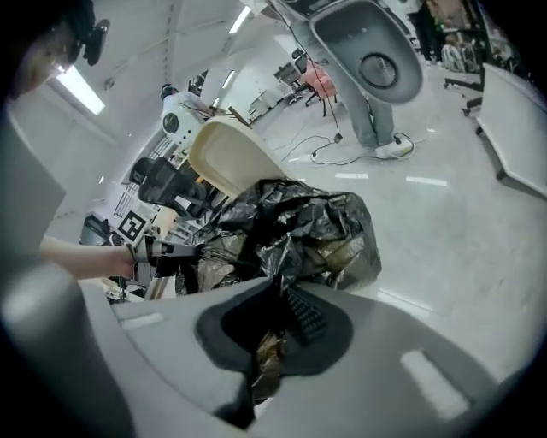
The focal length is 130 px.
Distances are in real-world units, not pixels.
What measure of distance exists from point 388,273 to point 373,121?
849 millimetres

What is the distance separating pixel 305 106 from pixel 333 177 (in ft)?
9.540

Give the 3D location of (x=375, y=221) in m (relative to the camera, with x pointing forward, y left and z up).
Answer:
(0.512, -0.464, -0.026)

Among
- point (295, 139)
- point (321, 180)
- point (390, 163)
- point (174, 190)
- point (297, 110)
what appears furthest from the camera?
point (297, 110)

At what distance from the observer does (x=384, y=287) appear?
0.367 m

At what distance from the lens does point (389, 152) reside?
1.985 feet

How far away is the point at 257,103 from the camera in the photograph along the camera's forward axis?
4.765 meters

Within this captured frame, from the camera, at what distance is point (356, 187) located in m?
0.667

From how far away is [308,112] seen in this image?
2041mm

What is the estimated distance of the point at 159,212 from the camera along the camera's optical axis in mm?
1563

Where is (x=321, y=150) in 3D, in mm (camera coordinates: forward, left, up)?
(1086, -429, 615)

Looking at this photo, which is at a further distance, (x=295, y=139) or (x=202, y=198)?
(x=295, y=139)

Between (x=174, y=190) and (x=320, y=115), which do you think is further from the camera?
(x=320, y=115)

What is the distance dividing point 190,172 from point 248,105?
209.46 inches

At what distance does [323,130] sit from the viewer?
127.8 cm

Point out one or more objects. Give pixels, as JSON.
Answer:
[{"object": "bag", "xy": [295, 226]}]

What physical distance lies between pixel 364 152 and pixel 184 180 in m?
1.619

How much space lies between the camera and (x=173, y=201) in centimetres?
116.1
